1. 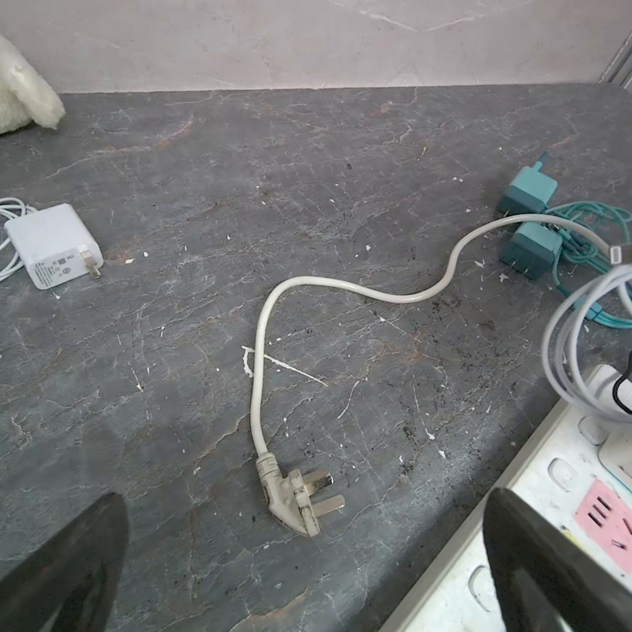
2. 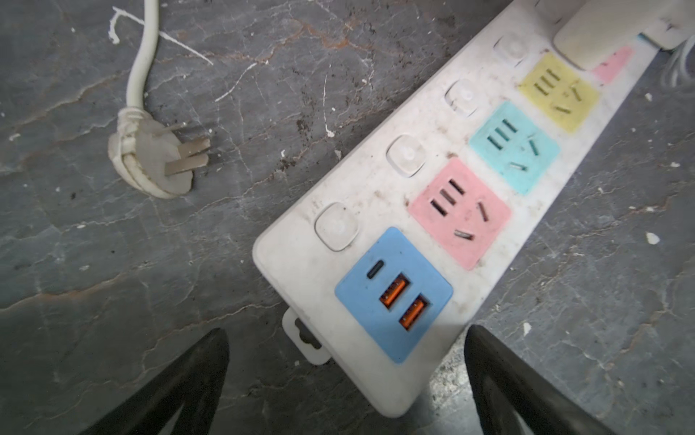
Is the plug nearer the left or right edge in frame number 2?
left
